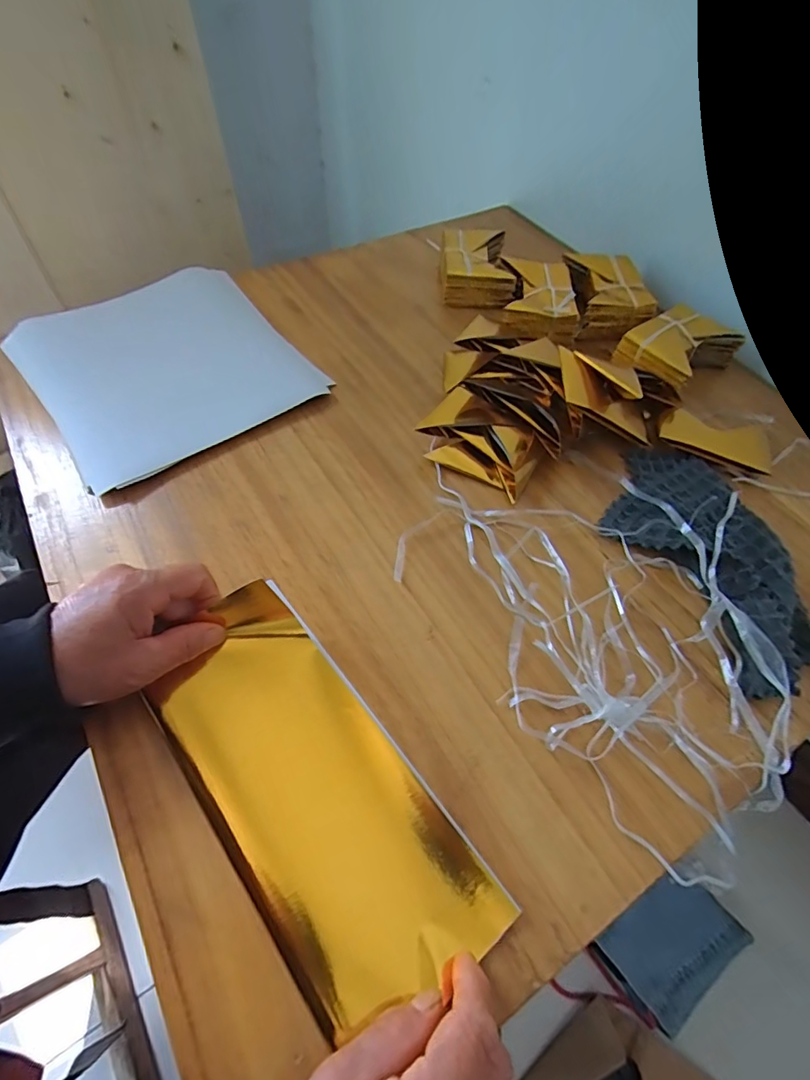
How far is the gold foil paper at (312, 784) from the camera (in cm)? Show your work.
Endpoints: (232, 591), (478, 958)
Actual span ≈ 24.7 cm
Span in pixels = √((478 - 232)² + (958 - 591)²) = 442 px
Focal length ≈ 490 px
Distance = focal length × actual span / span in pixels = 490 × 24.7 / 442 = 27.4 cm
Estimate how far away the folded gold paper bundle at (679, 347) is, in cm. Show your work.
Endpoints: (613, 358), (744, 339)
Actual span ≈ 13.5 cm
Span in pixels = √((744 - 613)² + (358 - 339)²) = 132 px
Distance = focal length × actual span / span in pixels = 490 × 13.5 / 132 = 50.1 cm
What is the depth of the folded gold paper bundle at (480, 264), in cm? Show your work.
Endpoints: (440, 279), (519, 280)
Actual span ≈ 9.1 cm
Span in pixels = √((519 - 440)² + (280 - 279)²) = 79 px
Distance = focal length × actual span / span in pixels = 490 × 9.1 / 79 = 56.4 cm
